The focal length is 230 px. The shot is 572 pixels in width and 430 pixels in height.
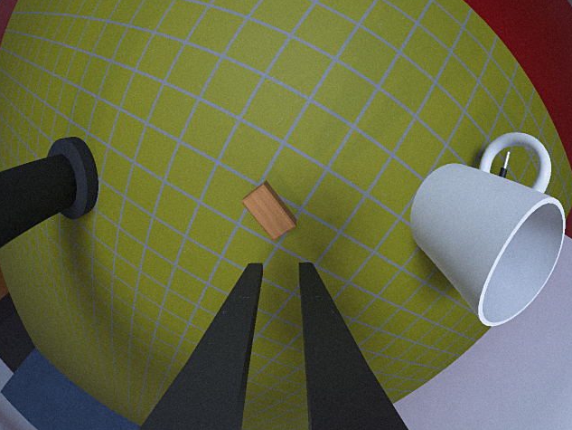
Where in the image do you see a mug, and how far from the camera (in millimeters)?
(482, 227), 93 millimeters

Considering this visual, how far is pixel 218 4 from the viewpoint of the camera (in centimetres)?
12.4

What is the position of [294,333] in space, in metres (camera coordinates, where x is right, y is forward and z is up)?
(0.009, 0.231, -0.130)

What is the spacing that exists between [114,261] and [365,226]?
0.271 m

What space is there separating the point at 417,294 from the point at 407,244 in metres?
0.066

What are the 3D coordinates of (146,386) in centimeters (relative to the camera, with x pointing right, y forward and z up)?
(-29.8, 33.6, -36.6)

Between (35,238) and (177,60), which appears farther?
(35,238)

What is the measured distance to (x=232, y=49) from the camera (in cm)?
13.9

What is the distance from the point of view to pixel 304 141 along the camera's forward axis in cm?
16.2

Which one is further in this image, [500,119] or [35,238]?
[35,238]

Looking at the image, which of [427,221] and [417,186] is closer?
[427,221]

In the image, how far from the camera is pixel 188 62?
0.143 m

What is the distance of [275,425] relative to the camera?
0.354 metres

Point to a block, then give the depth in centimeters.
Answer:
[269, 211], 16.4 centimeters

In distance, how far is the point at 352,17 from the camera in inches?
4.92

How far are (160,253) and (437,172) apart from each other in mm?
261

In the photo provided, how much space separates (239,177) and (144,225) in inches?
4.36

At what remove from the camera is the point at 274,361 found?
0.830ft

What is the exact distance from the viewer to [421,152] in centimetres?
15.8
